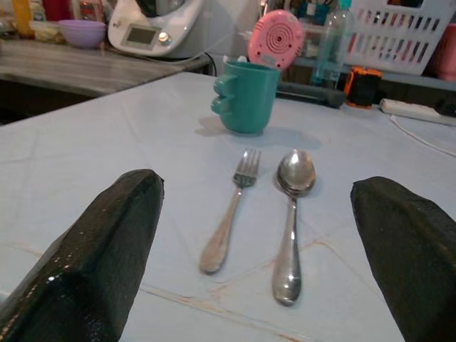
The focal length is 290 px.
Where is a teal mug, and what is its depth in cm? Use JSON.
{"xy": [246, 88], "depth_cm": 37.2}
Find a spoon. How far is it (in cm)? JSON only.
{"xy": [295, 176], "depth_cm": 28.7}
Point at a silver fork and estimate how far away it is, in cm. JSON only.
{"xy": [216, 251], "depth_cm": 20.4}
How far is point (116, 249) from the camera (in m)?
0.065
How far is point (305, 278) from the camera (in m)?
0.191
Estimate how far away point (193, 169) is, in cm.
30.6
